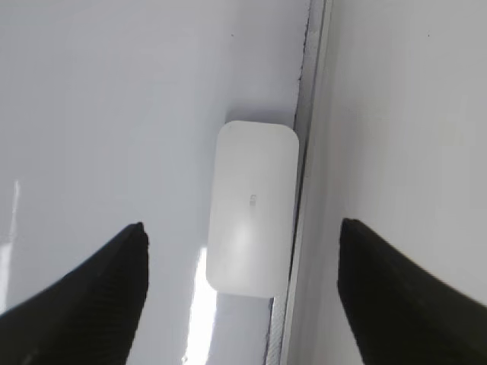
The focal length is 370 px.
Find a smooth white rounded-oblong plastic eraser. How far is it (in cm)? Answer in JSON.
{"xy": [256, 160], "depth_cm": 29.1}
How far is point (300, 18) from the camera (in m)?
0.306
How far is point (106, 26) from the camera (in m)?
0.314
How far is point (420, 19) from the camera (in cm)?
30.6
